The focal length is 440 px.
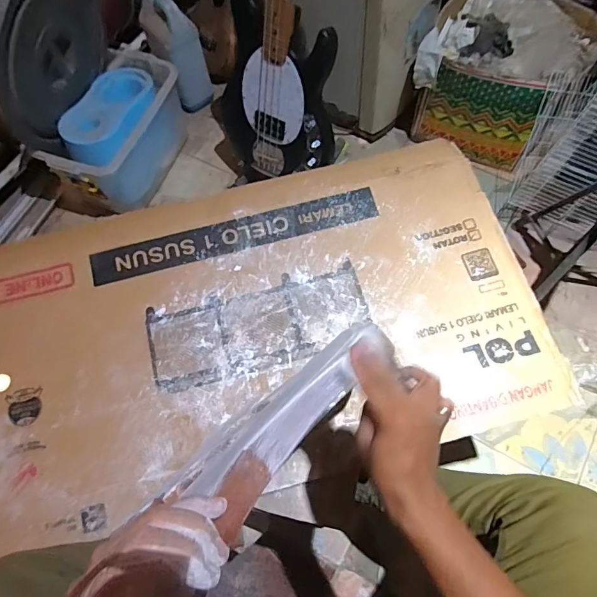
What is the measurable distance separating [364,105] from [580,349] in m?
0.894

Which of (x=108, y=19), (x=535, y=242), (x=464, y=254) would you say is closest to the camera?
(x=464, y=254)

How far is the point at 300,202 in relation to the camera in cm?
80.3

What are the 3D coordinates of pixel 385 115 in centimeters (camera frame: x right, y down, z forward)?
(25.9, -54.2, 135.4)

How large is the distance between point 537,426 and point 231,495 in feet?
3.222

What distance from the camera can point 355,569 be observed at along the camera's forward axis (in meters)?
0.923

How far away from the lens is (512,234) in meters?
1.283

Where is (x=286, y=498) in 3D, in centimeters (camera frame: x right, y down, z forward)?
(-1.8, 29.4, 62.0)

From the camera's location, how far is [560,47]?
1.129 meters

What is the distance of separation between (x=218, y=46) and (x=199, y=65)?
0.116 m

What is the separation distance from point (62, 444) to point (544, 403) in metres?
0.736

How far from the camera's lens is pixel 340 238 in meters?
0.778

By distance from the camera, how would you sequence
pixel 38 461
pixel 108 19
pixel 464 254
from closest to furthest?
1. pixel 38 461
2. pixel 464 254
3. pixel 108 19

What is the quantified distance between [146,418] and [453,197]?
643mm

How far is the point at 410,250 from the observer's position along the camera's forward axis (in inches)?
30.09

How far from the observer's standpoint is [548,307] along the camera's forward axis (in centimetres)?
116.3

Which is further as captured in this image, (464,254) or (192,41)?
(192,41)

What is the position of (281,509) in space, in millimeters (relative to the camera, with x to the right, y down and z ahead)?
(-25, 308, 616)

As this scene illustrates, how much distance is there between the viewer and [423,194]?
2.639 ft

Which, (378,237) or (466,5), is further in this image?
(466,5)

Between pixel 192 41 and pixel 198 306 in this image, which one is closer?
pixel 198 306

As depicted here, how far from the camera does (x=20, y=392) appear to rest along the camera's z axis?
690 mm

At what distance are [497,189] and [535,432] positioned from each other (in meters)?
0.720
